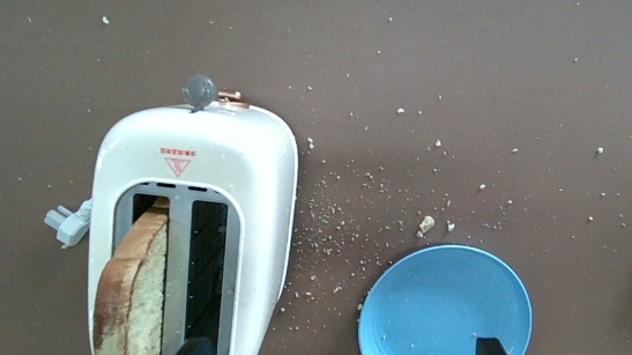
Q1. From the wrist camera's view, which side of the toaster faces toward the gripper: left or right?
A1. right

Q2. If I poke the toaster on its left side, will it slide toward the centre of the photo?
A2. yes

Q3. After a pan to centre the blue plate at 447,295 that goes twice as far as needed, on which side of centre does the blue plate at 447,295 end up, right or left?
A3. left

